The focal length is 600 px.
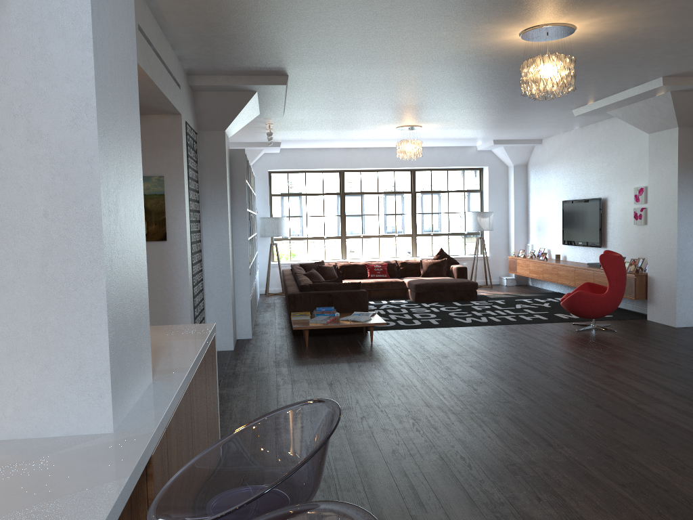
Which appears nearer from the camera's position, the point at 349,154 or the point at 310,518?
the point at 310,518

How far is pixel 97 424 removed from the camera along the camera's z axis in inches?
71.6

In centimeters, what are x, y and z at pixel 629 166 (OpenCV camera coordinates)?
(429, -141, 911)

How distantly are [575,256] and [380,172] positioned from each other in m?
4.45

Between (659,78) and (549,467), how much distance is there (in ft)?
16.9

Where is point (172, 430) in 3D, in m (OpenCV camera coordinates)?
(-0.62, 0.61, 2.14)

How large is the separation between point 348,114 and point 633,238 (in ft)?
15.3

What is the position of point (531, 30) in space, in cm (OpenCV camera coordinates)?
(149, -185, 483)

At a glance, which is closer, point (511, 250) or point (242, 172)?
point (242, 172)

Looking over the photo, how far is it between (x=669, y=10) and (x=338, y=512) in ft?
15.8

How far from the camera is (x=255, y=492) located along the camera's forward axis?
1566 millimetres

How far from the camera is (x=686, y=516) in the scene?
9.60 feet

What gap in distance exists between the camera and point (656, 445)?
12.6 feet

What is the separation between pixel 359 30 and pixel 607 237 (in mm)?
6654

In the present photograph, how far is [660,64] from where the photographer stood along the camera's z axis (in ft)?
20.2

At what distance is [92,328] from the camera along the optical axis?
70.8 inches

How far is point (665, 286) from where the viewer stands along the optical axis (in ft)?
25.9

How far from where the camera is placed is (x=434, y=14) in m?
4.45

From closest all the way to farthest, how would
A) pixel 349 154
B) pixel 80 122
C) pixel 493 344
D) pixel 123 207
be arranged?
pixel 80 122 < pixel 123 207 < pixel 493 344 < pixel 349 154

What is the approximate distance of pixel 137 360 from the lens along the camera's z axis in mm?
2165

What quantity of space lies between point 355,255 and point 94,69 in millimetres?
11377

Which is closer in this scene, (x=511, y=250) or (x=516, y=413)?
(x=516, y=413)

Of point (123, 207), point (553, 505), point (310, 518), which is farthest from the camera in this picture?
point (553, 505)
